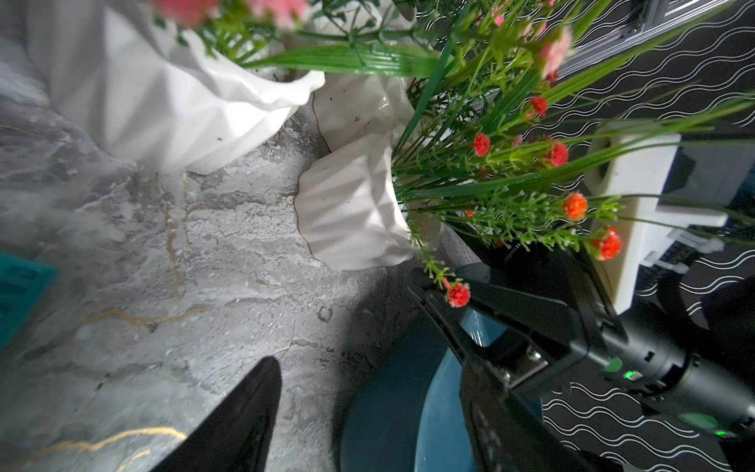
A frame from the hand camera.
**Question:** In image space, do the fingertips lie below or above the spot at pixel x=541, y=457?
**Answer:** Above

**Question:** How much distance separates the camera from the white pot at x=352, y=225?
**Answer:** ~16.9 cm

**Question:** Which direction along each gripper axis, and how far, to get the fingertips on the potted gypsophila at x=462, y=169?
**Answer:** Right by 4.7 cm, up by 5.0 cm, forward by 7.2 cm

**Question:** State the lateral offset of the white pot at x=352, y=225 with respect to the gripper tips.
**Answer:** Left by 1.3 cm

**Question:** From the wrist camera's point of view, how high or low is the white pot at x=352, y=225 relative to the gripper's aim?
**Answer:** Up by 1.1 cm

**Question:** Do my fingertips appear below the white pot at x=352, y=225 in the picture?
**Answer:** Yes

